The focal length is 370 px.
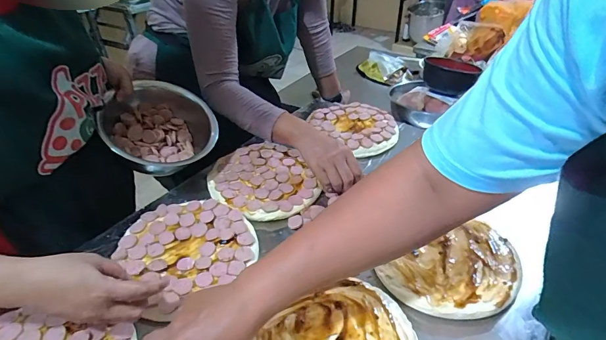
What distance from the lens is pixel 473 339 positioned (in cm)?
44.1

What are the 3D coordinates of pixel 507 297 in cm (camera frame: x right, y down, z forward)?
(25.9, 16.2, 46.6)

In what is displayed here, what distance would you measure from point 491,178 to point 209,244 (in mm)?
397

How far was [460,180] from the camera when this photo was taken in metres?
0.308

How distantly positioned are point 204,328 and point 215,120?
0.439m

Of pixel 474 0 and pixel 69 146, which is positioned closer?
pixel 69 146

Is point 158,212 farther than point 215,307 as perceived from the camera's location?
Yes

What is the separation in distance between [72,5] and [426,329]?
242.3cm

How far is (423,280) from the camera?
49.6 centimetres

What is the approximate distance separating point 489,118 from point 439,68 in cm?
70.3

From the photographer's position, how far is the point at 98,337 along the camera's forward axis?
1.382ft

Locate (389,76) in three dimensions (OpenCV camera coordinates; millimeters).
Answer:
(295, -320, 1258)

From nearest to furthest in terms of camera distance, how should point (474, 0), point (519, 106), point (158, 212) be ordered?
point (519, 106), point (158, 212), point (474, 0)

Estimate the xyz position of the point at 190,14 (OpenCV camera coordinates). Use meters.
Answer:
(-0.195, -0.270, 0.640)

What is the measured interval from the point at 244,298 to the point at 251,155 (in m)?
0.396

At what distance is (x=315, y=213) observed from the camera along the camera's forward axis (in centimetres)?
62.2

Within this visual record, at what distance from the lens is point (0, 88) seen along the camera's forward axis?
0.421 meters

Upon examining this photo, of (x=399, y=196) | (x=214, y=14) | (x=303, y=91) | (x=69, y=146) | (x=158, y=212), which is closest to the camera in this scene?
(x=399, y=196)

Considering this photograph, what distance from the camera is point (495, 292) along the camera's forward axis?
470 millimetres

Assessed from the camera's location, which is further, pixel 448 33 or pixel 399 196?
pixel 448 33

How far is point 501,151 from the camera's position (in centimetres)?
27.6

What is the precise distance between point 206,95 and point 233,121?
71 millimetres

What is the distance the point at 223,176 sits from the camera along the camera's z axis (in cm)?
66.7
